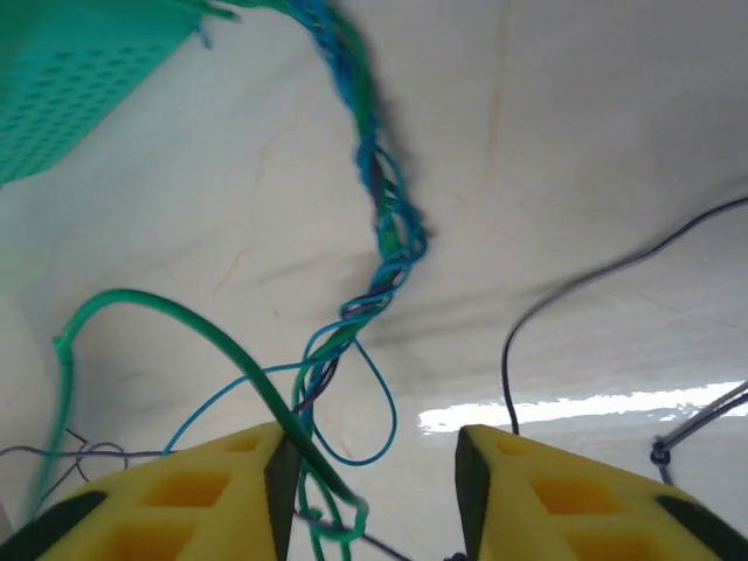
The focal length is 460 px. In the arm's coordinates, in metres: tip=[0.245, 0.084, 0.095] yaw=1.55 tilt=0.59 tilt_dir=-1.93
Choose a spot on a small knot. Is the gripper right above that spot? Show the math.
Small knot: pixel (660, 456)
Going straight down, the gripper lands at: (504, 320)
Gap right in the image ≈ 0.053 m
Gap up in the image ≈ -0.034 m
Image right, in the arm's axes = (cos(yaw), sin(yaw)) = (cos(1.55), sin(1.55)) = (0.021, 1.000)
Image up, in the arm's axes = (-sin(yaw), cos(yaw)) = (-1.000, 0.021)
Move = gap right × image right + gap up × image up = 0.053 × (0.021, 1.000) + (-0.034) × (-1.000, 0.021) = (0.035, 0.052) m
Target = tip + move = (0.245, 0.084) + (0.035, 0.052) = (0.280, 0.136) m
Length of the move = √(0.035² + 0.052²) = 0.063 m
Lined up (within 0.02 m)? 0.063 ≥ 0.02, so no
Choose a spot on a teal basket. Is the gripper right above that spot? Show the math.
Teal basket: pixel (74, 55)
Going straight down, the gripper lands at: (504, 320)
Gap right in the image ≈ -0.150 m
Gap up in the image ≈ 0.091 m
Image right, in the arm's axes = (cos(yaw), sin(yaw)) = (cos(1.55), sin(1.55)) = (0.021, 1.000)
Image up, in the arm's axes = (-sin(yaw), cos(yaw)) = (-1.000, 0.021)
Move = gap right × image right + gap up × image up = -0.150 × (0.021, 1.000) + 0.091 × (-1.000, 0.021) = (-0.094, -0.148) m
Target = tip + move = (0.245, 0.084) + (-0.094, -0.148) = (0.151, -0.064) m
Length of the move = √((-0.094)² + (-0.148)²) = 0.175 m
Lined up (within 0.02 m)? 0.175 ≥ 0.02, so no
